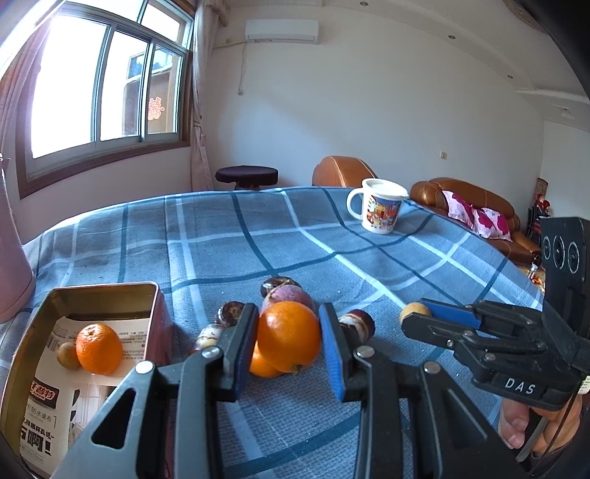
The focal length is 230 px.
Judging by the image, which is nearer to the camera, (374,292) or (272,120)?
(374,292)

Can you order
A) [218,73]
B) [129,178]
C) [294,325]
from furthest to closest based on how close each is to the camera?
[218,73]
[129,178]
[294,325]

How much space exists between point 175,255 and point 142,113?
1.70 metres

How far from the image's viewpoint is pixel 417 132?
2.04m

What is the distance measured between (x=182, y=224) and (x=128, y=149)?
1353 mm

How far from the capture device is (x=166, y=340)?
15.8 centimetres

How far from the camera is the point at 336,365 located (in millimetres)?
74

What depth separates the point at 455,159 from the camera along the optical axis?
2.12m

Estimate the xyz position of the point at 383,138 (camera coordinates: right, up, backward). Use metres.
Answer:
(1.059, 1.268, -2.128)

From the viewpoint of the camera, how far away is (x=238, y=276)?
0.915 feet

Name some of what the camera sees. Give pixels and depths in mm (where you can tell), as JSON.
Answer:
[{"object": "open metal tin", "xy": [111, 291], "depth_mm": 165}, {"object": "dark stool", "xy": [246, 176], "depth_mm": 1920}, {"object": "small brown fruit", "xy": [68, 356]}]

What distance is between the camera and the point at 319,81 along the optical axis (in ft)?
6.14

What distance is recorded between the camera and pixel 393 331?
20.5cm

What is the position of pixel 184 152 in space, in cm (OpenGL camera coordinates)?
(-102.9, 98.7, -190.0)

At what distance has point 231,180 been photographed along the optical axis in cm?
193.1

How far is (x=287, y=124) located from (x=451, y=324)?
97.25 inches

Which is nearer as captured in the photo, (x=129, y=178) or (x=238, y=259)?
(x=238, y=259)

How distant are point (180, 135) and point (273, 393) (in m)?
2.35
